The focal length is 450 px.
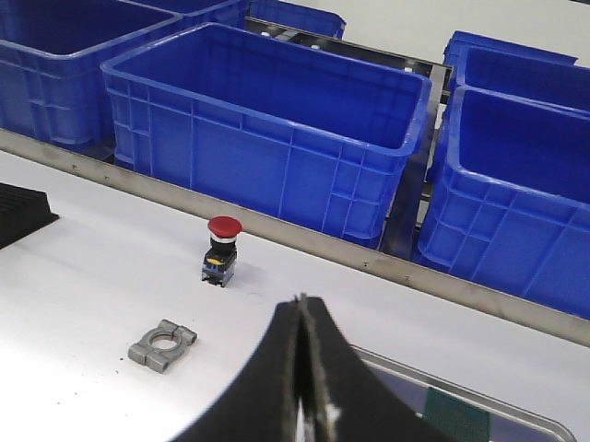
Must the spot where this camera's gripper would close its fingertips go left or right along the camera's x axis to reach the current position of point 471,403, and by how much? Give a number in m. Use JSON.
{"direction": "right", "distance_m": 0.172}

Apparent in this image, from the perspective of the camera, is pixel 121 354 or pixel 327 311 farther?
pixel 121 354

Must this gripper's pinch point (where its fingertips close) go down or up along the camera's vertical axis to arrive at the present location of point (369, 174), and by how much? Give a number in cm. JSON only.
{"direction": "up", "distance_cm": 7.6}

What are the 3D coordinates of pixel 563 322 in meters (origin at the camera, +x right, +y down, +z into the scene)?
(0.336, 0.139, 0.566)

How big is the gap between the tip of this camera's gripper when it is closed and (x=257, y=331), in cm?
38.0

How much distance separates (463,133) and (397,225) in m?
0.244

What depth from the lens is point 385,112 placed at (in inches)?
32.33

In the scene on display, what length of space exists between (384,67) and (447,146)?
0.278 metres

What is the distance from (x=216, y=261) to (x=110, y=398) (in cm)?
17.8

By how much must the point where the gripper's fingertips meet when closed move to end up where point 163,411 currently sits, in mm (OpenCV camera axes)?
(-110, 135, 263)

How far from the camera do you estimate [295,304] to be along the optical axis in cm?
11.0

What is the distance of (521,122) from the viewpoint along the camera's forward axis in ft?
2.487

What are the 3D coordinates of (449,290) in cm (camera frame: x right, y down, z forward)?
(20.5, 10.5, 59.5)

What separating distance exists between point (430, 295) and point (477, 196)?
0.151m

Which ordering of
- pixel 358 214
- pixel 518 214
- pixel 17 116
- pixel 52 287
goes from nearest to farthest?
pixel 52 287, pixel 518 214, pixel 358 214, pixel 17 116

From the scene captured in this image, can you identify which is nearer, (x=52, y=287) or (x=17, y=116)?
(x=52, y=287)

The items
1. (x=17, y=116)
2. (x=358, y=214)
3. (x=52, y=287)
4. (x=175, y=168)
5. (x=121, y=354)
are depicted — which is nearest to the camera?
(x=121, y=354)

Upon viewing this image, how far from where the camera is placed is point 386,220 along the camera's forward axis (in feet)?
2.230

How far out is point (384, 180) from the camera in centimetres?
55.6

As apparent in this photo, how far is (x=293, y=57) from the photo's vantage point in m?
0.829

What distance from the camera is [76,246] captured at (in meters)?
0.554

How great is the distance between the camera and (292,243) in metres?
0.640

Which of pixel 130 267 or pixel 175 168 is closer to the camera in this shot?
pixel 130 267

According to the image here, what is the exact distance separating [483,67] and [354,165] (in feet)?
2.112

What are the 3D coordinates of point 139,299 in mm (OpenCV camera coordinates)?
(-164, 96, 492)

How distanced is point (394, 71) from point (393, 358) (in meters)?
0.502

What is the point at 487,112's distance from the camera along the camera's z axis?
2.510 feet
